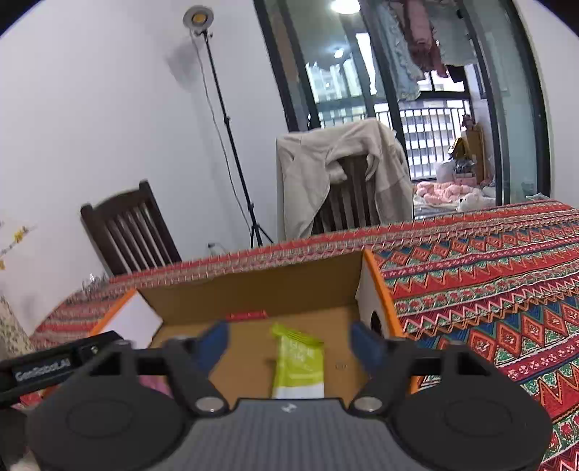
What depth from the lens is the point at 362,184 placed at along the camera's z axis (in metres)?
1.006

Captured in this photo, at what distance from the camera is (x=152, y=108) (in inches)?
44.08

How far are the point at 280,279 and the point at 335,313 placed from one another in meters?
0.078

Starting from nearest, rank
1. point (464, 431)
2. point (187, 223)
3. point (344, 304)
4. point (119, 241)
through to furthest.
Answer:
1. point (464, 431)
2. point (344, 304)
3. point (119, 241)
4. point (187, 223)

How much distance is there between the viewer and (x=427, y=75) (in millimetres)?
2592

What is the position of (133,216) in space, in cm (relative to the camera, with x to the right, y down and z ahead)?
(-62.2, -18.0, 93.2)

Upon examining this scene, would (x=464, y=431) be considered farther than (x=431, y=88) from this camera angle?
No

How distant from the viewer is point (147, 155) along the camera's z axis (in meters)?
1.079

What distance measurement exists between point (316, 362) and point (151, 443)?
0.670 feet

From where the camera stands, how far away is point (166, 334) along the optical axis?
1.149 feet

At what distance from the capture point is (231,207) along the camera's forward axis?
1.830 meters

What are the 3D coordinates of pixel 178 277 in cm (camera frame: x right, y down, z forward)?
(-23.7, 3.3, 53.5)

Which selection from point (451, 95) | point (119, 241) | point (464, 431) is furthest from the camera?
point (451, 95)

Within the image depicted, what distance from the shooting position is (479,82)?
87.89 inches

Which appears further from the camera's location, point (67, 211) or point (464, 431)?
point (67, 211)

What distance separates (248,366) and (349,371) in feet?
0.348

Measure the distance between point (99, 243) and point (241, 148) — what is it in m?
1.117

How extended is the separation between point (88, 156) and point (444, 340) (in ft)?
3.642

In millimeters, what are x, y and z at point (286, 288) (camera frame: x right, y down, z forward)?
(-5, 32, 323)

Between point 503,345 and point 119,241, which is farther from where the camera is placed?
point 119,241

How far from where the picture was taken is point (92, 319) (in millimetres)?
446

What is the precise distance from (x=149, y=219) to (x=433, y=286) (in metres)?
1.083

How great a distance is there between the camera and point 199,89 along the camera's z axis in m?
1.468
